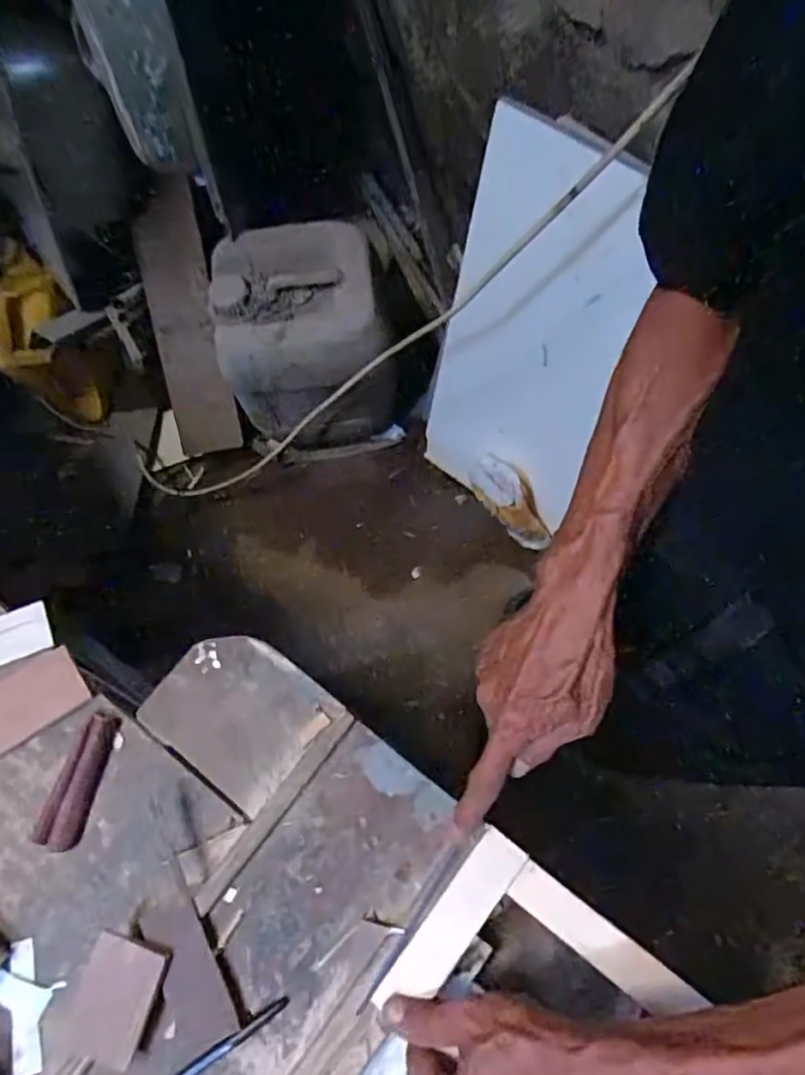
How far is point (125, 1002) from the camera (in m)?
0.43
